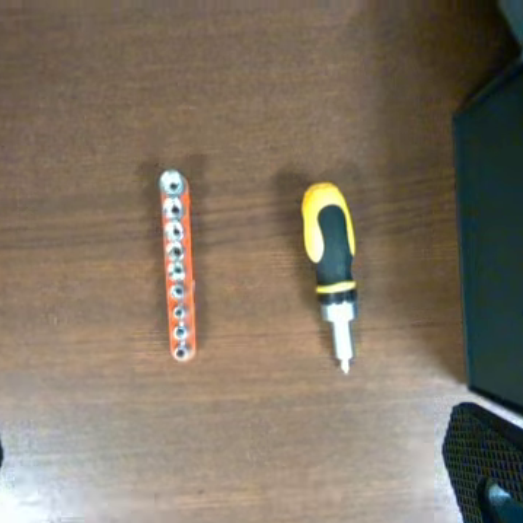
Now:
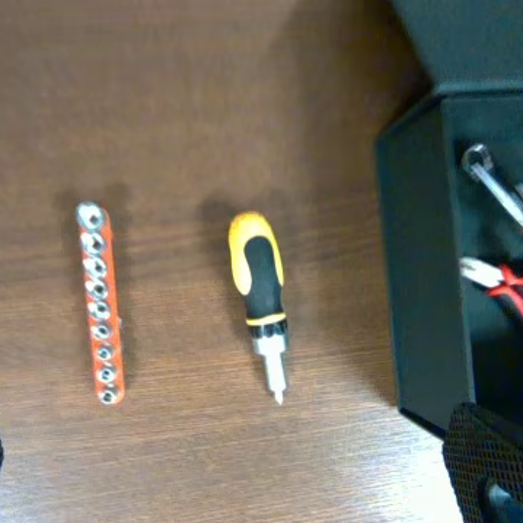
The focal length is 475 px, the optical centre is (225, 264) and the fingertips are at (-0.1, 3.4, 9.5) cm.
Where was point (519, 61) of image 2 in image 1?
out of view
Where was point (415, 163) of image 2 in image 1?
[497, 136]
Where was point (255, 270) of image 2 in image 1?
[328, 238]
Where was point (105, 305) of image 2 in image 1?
[182, 266]
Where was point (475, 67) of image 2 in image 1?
out of view
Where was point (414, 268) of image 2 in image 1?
[492, 242]
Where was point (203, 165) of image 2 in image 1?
[279, 137]
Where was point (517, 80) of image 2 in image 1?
out of view
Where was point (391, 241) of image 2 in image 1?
[466, 217]
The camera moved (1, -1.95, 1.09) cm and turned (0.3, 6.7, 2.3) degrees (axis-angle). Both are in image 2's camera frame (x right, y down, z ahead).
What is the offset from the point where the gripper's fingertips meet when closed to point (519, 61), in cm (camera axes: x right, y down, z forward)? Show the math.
In image 1: out of view, so can't triangulate
Depth: about 24.5 cm
Right of the camera: about 15.4 cm
Down from the camera: about -10.6 cm
From the fingertips = (right, down, depth) - fingertips = (15.4, -10.6, 24.5) - (-0.1, 3.4, 9.5) = (15.5, -14.0, 15.0) cm
Between the fingers? no
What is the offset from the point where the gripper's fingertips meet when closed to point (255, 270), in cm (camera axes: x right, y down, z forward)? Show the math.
In image 1: (328, 238)
Lens distortion: small
Without the rotation = (328, 238) rotated by (-0.3, -6.7, -2.3) degrees = (270, 238)
Shift in y = 238 - 270 = -32 px
Pixels from centre = 238 - 264 = -26 px
Depth = (focal length * move down - pixels from centre * move ahead) / shift = (475 * (-1.95) - (-26) * 1.09) / (-32) = (-926.25 - (-28.34)) / (-32) = -897.91 / (-32) = 28.1 cm
Right of the camera = (x - centre x) * depth / focal length = (255 - 225) * 28.1 / 475 = 1.8 cm
Down from the camera = (y - centre y) * depth / focal length = (270 - 264) * 28.1 / 475 = 0.4 cm
From the fingertips = (right, down, depth) - fingertips = (1.8, 0.4, 28.1) - (-0.1, 3.4, 9.5) = (1.9, -3.0, 18.6) cm
Between the fingers? no
